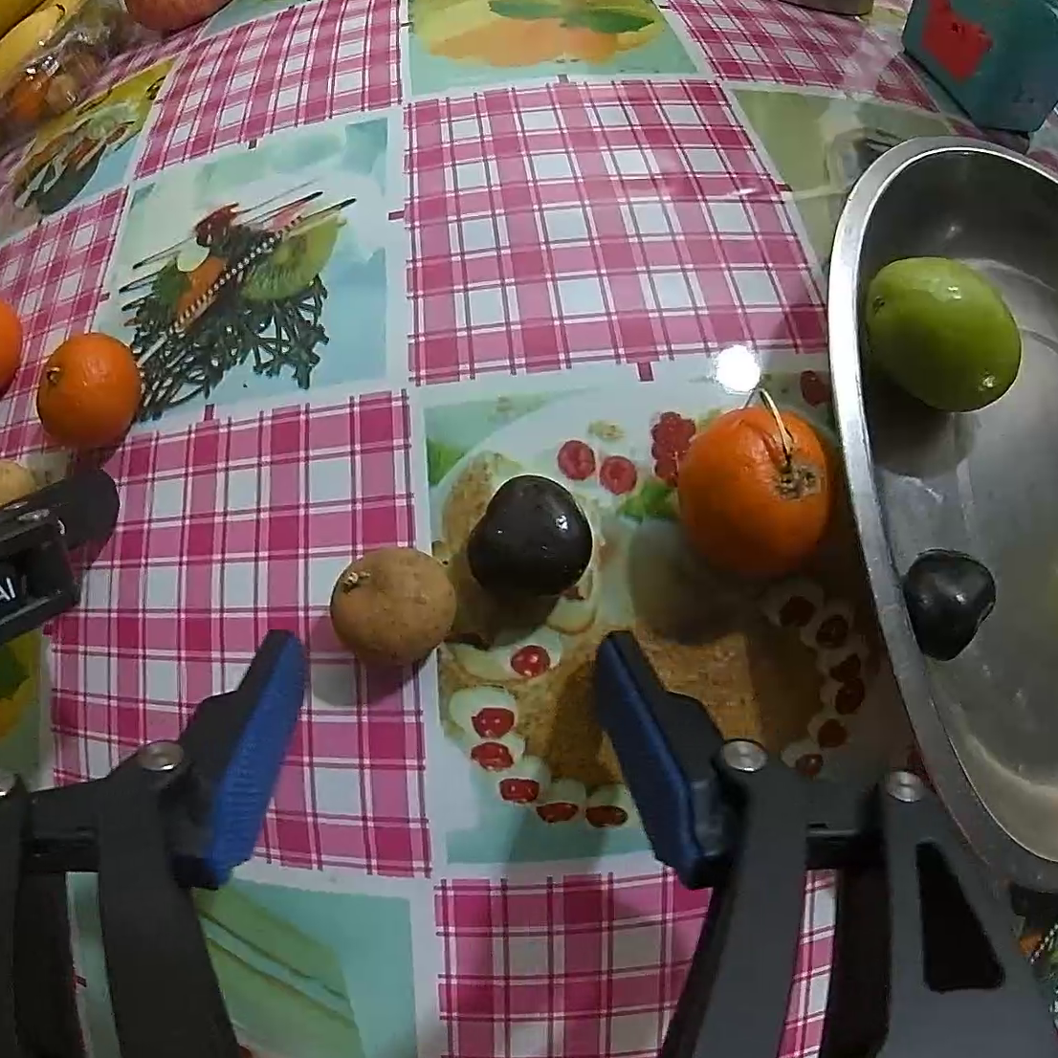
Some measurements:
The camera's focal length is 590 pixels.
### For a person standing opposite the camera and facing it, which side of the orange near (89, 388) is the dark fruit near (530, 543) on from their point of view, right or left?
left

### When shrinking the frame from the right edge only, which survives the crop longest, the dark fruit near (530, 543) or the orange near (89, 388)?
the orange

